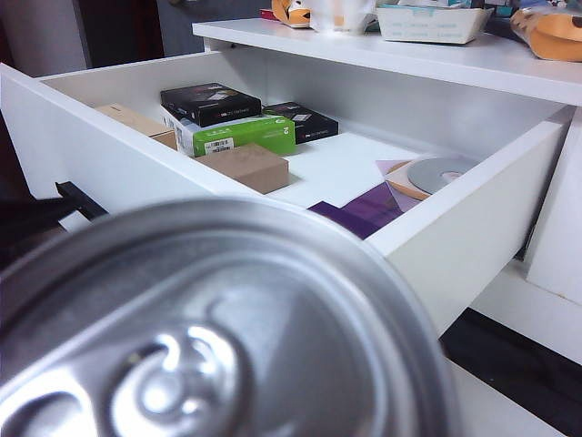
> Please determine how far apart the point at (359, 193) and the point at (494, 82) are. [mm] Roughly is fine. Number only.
186
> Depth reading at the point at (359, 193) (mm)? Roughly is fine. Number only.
512
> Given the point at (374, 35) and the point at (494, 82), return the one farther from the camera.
point at (374, 35)
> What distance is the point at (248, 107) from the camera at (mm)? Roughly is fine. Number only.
609
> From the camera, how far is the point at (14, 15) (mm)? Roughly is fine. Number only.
1791
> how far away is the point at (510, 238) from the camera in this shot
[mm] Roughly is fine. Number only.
405
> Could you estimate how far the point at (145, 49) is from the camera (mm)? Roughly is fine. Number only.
1887
